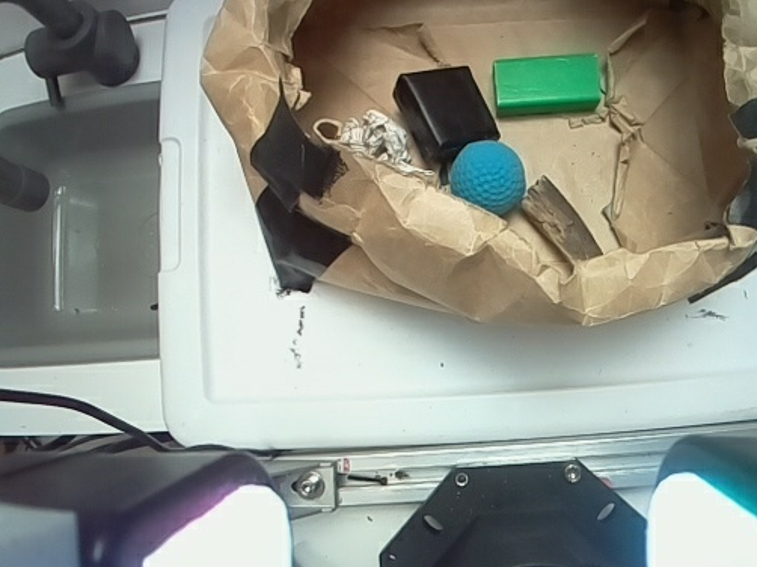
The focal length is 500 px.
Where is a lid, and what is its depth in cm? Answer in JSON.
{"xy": [490, 376], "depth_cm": 29.1}
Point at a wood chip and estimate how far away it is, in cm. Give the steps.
Pixel: (563, 220)
Edges: (544, 237), (576, 211)
Span in the image = √((576 − 544)² + (237 − 211)²) = 41 px
Real span ≈ 2.4 cm
Distance = focal length × real span / span in the image = 500 × 2.4 / 41 = 29.3 cm
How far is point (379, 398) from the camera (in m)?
0.292
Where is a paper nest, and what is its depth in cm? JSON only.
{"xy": [444, 239], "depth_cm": 18.7}
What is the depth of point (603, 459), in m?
0.287
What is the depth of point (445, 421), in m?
0.290
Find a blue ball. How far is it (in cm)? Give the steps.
Pixel: (487, 175)
Edges: (455, 157), (525, 192)
Span in the image = √((525 − 455)² + (192 − 157)²) = 78 px
Real span ≈ 4.2 cm
Distance = focal length × real span / span in the image = 500 × 4.2 / 78 = 26.9 cm
